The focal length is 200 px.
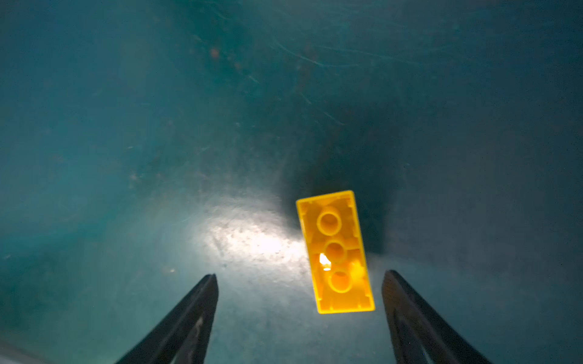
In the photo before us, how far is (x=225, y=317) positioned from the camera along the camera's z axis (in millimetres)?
162

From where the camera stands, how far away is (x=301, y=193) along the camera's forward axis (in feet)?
0.468

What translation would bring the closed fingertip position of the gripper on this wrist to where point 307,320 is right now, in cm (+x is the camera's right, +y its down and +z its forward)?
(0.8, 4.8, 5.4)

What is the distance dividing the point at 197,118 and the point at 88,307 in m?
0.197

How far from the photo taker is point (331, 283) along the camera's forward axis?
0.120 meters

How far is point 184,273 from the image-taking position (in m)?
0.166

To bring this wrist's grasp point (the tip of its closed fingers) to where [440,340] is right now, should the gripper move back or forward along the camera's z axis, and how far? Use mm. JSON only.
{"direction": "back", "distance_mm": 35}

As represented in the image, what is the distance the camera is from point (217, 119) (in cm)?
15.1

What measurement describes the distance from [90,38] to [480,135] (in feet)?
0.958

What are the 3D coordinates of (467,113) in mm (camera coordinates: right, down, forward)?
(105, -34, 120)

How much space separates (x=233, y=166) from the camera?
15.1cm

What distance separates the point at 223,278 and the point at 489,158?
0.193 meters

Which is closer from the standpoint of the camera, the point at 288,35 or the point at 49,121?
the point at 288,35

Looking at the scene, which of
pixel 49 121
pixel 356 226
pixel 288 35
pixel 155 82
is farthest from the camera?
pixel 49 121

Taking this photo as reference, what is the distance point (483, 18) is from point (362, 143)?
0.300 feet

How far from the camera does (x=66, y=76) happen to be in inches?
6.86

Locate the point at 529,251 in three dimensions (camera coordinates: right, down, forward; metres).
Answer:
(0.140, 0.042, 0.120)

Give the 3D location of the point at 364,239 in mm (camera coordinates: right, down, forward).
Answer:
(50, 40, 137)

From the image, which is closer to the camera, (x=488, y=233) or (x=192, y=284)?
(x=488, y=233)

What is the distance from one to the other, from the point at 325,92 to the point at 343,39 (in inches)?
1.26

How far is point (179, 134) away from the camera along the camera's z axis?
0.158 meters

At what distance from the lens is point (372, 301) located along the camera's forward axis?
0.379 feet

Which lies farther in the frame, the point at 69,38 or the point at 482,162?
the point at 69,38

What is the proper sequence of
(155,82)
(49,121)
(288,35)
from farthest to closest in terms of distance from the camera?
(49,121), (155,82), (288,35)

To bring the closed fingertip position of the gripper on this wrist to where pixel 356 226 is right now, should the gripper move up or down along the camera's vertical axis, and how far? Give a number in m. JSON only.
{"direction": "up", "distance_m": 0.024}

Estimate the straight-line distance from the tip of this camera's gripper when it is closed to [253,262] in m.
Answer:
0.068

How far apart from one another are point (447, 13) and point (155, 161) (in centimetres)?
21.9
